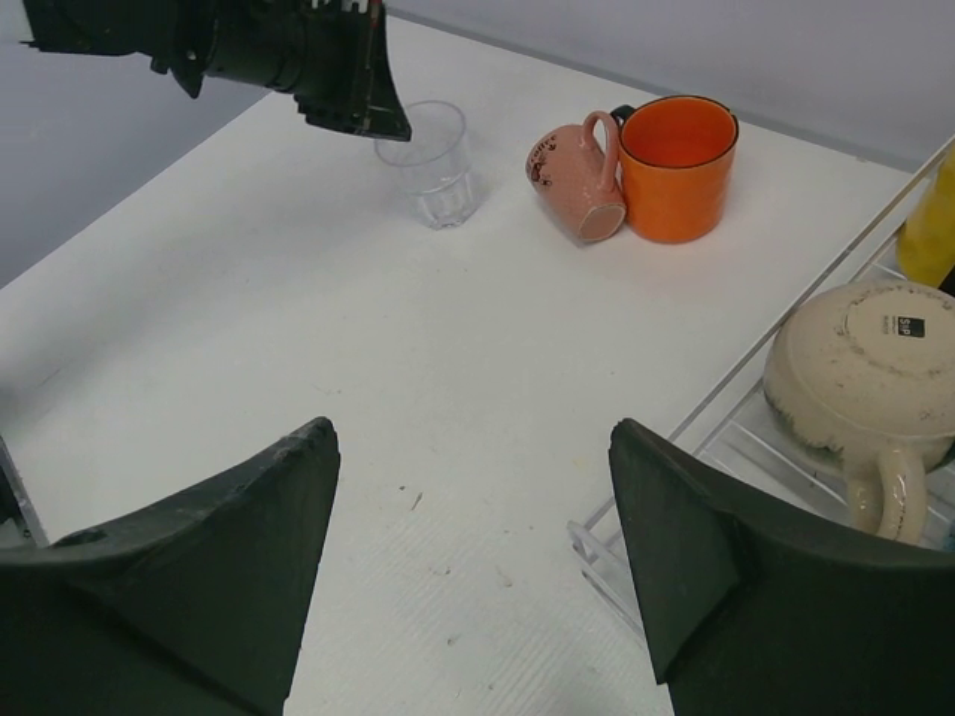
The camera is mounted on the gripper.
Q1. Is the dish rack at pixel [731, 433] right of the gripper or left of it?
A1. Right!

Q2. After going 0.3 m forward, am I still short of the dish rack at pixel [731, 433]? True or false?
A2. false

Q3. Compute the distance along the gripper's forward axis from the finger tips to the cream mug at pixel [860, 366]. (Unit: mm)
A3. Still 85 mm.

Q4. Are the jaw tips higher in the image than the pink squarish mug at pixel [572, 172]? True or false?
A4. False.

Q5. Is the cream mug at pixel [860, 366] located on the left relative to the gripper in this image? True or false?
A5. false

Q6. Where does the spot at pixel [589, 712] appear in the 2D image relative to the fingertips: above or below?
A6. The spot at pixel [589, 712] appears below the fingertips in the 2D image.

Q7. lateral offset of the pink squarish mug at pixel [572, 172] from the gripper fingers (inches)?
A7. Best guess: 3.1 in right.

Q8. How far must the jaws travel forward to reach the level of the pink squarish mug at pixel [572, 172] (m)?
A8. Roughly 0.349 m.

